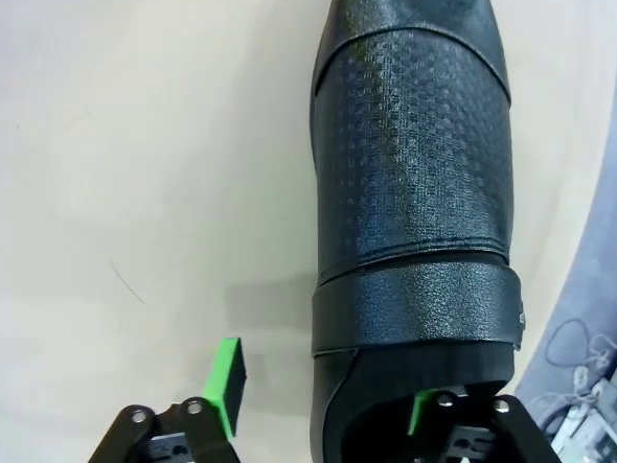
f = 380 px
- Verify: the spot at pixel [71, 167] has smaller depth from the camera than the spot at pixel [168, 399].
= Yes
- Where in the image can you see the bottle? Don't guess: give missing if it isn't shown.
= missing
- What distance separates the shoe at [413, 195] from the camera in mm? Leave out the unit. Don't guess: give missing if it isn't shown.
= 107
